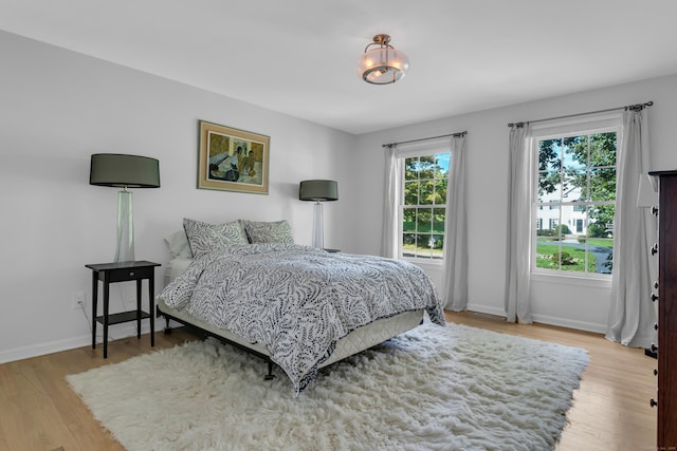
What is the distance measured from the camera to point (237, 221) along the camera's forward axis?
12.9ft

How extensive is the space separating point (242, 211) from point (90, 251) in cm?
157

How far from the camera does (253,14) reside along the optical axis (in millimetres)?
2400

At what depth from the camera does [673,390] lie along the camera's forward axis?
1399 mm

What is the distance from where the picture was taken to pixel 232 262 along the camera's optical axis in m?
2.78

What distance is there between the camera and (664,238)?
1406 mm

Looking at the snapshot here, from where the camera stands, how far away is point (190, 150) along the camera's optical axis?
3740mm

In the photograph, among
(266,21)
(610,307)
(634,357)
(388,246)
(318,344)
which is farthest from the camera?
(388,246)

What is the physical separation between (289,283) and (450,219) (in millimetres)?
2927

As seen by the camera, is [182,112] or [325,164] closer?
[182,112]

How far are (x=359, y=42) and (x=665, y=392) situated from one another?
2.74 metres

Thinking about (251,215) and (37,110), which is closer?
(37,110)

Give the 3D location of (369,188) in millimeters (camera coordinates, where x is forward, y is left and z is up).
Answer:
(5559, -490, 581)

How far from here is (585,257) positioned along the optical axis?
380cm

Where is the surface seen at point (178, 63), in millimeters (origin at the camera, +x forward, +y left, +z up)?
(3168, 1433, 1447)

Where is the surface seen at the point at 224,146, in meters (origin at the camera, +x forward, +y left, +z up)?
(4.00, 1.28, 0.90)

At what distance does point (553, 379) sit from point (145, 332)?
347 cm

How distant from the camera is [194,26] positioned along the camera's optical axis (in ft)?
8.41

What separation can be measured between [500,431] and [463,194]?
10.3 feet

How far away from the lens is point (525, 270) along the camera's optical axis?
3998 millimetres

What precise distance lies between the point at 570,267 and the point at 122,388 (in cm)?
428

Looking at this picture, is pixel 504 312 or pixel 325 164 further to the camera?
pixel 325 164

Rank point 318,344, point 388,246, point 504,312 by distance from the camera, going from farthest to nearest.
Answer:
point 388,246
point 504,312
point 318,344
